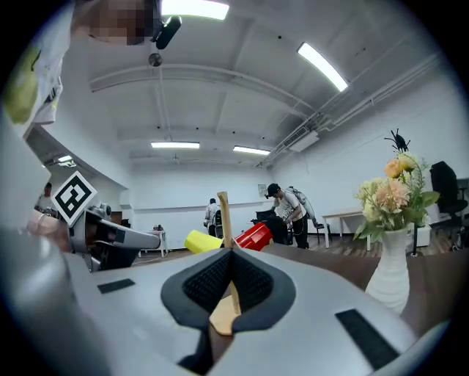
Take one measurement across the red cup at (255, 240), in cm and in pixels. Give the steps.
Real size ≈ 5.5 cm
Endpoints: (248, 229), (261, 248)
Apparent size = sqrt((261 - 248)^2 + (248 - 229)^2) = 23 px
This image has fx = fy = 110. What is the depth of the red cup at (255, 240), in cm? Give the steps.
Depth = focal length * real size / apparent size = 110 * 5.5 / 23 = 26.3 cm
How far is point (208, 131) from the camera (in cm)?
291.1
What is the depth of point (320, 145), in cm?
268.3
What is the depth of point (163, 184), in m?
3.391
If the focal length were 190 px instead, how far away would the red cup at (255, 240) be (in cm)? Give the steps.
Depth = focal length * real size / apparent size = 190 * 5.5 / 23 = 45.4 cm
